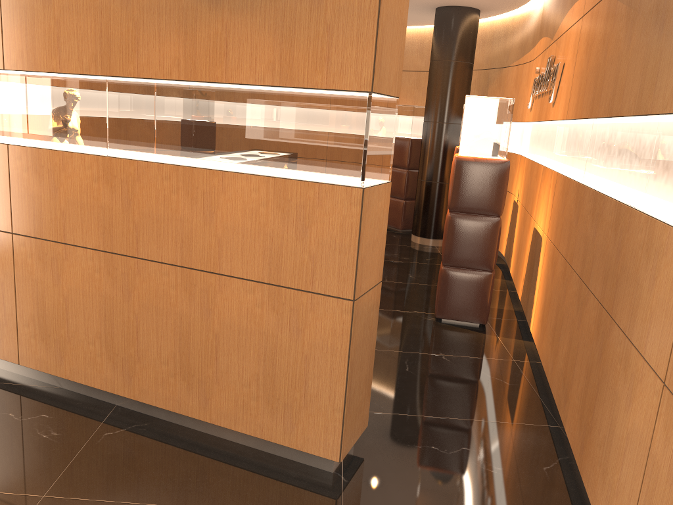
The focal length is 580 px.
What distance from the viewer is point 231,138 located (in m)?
2.75

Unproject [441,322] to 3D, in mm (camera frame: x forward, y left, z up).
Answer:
(5292, -952, -635)

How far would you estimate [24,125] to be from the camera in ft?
10.6

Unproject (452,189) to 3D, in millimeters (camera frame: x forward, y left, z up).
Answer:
(5020, -999, 546)

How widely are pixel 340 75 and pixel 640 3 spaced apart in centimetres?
159

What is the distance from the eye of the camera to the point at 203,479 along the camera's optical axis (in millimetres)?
2806

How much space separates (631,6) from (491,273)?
8.42 ft

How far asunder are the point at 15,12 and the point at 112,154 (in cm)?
94

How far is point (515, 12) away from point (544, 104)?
2.92 meters

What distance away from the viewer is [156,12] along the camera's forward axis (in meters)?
2.77

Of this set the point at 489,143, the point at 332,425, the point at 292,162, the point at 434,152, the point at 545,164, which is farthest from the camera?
the point at 434,152

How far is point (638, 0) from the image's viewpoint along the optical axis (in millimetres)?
2895

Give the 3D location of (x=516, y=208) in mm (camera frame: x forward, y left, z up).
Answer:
(7023, -2174, 527)

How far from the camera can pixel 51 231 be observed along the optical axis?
130 inches

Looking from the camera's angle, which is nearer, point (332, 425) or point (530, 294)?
point (332, 425)

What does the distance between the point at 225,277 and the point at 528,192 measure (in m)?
4.25

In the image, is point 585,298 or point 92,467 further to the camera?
point 585,298

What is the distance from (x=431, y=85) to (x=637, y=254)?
20.4 feet

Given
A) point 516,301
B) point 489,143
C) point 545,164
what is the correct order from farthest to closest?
1. point 516,301
2. point 545,164
3. point 489,143

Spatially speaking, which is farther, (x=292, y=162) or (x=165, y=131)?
(x=165, y=131)

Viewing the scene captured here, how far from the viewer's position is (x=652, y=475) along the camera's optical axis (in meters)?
2.01

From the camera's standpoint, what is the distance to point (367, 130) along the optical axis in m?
2.49

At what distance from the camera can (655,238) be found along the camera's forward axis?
2.26 m
